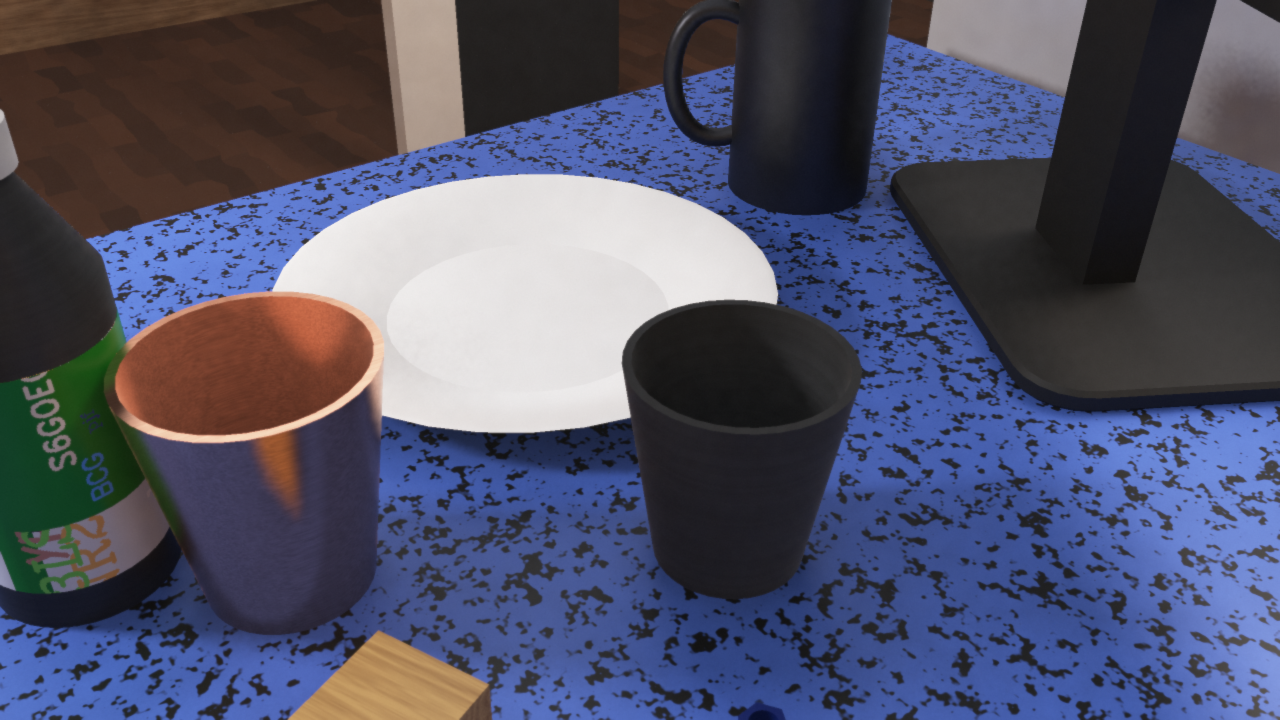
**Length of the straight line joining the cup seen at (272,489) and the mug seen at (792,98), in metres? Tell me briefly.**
0.346 m

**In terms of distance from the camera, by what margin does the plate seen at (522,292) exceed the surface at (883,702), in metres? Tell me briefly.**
0.184 m farther.

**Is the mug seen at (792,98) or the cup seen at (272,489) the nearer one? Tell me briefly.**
The cup, I think.

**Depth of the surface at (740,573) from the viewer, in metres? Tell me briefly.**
Somewhere near 0.366 m.

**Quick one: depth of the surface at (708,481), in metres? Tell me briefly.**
Around 0.340 m.

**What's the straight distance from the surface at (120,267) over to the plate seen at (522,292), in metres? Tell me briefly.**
It comes to 0.193 m.

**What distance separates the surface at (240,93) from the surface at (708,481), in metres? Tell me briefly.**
~2.496 m

